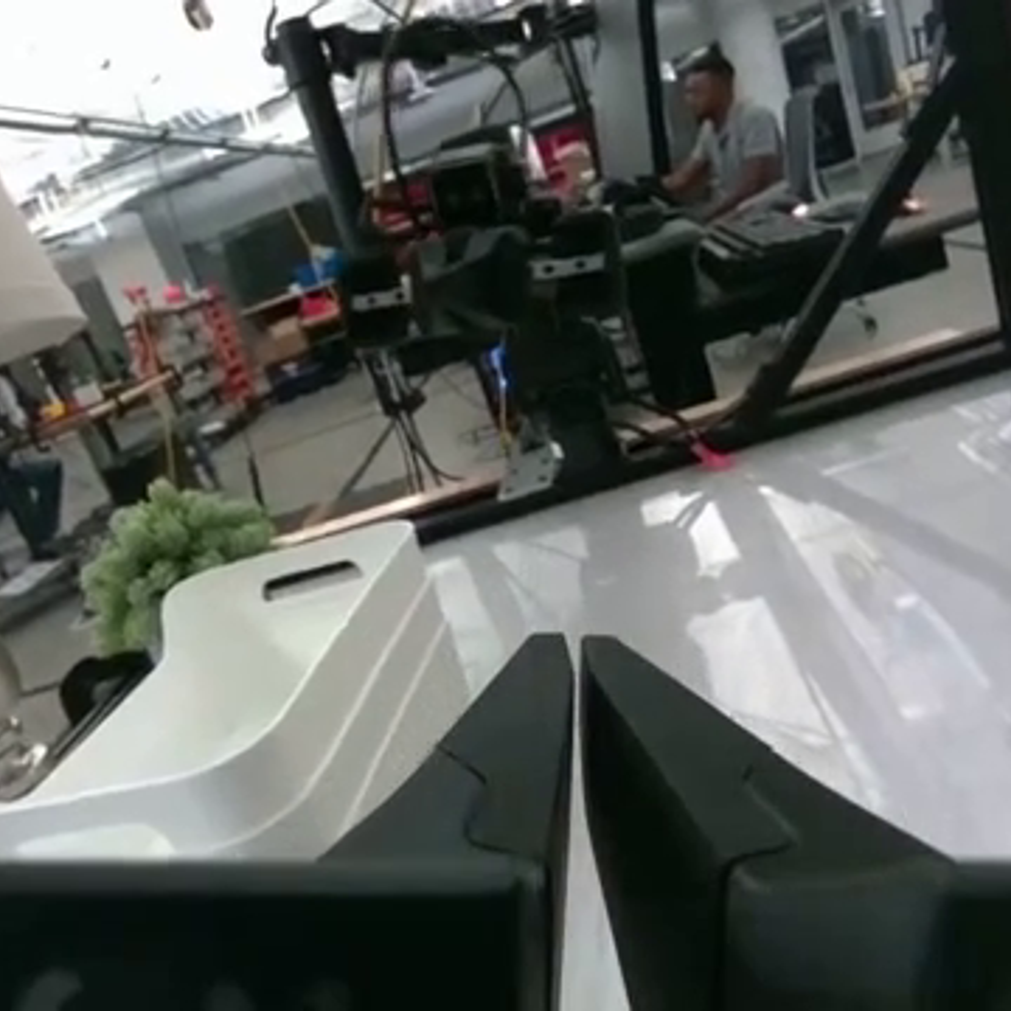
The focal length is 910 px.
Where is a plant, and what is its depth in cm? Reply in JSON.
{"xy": [186, 532], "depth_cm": 60.3}
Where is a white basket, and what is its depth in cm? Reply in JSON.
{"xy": [299, 700], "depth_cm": 29.0}
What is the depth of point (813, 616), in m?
0.413
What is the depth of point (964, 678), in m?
0.337
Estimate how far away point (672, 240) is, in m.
1.024
